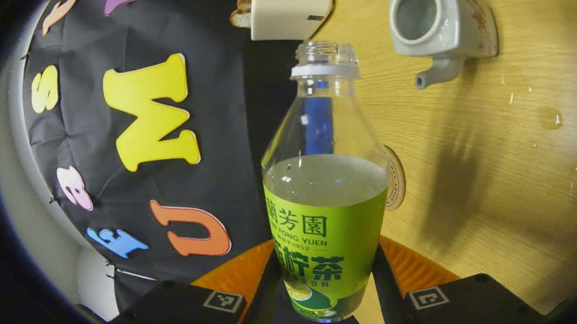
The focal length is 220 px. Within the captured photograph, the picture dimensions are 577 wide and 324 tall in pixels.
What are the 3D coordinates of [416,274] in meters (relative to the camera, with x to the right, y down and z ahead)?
(0.059, 0.065, 0.079)

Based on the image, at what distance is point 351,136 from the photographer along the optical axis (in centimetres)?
8.6

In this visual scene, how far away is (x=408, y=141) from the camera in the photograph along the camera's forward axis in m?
0.231

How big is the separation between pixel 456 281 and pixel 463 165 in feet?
0.470

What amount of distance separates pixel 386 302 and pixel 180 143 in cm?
61.2

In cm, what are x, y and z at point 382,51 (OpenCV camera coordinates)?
(12.2, -17.2, 23.9)

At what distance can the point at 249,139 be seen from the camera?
56.8cm

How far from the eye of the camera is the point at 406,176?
9.61 inches

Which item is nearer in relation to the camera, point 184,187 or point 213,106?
point 213,106

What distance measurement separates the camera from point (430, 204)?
0.679 ft

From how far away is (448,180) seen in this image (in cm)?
17.7

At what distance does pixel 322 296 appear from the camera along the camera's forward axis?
103 millimetres

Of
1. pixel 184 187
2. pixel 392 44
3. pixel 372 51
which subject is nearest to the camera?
pixel 392 44

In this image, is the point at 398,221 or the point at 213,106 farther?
the point at 213,106

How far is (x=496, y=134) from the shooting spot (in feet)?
0.366

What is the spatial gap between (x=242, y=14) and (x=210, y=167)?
17.82 inches

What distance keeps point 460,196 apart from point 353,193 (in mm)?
164

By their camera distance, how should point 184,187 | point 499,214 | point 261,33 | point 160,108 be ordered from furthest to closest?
point 184,187 > point 160,108 > point 261,33 > point 499,214

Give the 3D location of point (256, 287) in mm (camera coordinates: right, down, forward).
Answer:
(-18, 67, 86)

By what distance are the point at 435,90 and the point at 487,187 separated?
0.399ft

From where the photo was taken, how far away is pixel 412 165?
22.9 cm

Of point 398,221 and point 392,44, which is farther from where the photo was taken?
point 398,221

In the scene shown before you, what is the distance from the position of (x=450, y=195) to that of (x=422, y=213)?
5.6cm
